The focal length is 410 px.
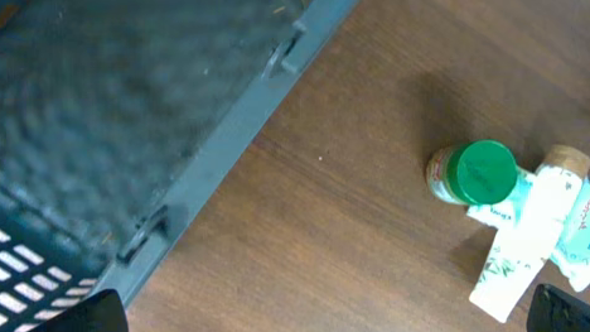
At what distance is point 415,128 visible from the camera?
475mm

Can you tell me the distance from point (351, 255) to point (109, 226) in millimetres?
254

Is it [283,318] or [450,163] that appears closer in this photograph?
[450,163]

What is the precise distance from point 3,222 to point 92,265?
0.290ft

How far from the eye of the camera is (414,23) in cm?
48.1

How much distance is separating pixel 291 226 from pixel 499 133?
0.911 ft

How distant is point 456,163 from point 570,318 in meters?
0.336

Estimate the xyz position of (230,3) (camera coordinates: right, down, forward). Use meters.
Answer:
(-0.067, -0.172, 0.438)

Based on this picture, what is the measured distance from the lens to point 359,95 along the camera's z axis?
1.547ft

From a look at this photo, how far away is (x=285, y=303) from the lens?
45.4 centimetres

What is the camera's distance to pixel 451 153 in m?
0.415

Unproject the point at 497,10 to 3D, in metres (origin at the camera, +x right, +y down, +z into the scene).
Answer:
(0.254, -0.195, 0.491)

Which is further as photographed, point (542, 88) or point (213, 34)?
point (542, 88)

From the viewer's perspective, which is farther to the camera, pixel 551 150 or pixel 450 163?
pixel 551 150

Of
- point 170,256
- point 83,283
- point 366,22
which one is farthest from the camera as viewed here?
point 366,22

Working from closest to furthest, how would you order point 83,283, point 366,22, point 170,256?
point 83,283, point 170,256, point 366,22

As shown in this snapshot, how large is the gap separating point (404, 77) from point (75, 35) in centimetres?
35.3

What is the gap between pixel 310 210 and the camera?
461mm

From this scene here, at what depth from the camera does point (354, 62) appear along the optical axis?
1.552ft

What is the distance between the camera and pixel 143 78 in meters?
0.428

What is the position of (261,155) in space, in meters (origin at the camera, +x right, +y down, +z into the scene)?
(-0.036, -0.011, 0.459)

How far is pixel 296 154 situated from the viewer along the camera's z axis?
0.462 m

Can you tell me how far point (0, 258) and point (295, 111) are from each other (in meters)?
0.301
